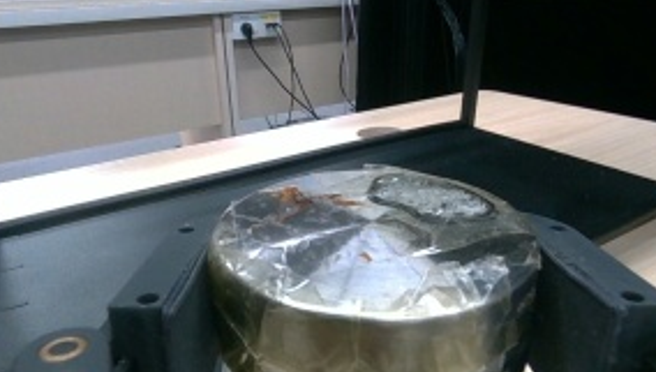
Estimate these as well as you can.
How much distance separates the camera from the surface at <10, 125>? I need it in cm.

132.3 cm

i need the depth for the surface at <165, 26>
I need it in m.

1.453 m

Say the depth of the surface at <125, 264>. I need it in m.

0.308 m

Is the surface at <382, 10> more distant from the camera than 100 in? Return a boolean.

false

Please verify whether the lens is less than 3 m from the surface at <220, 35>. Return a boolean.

true

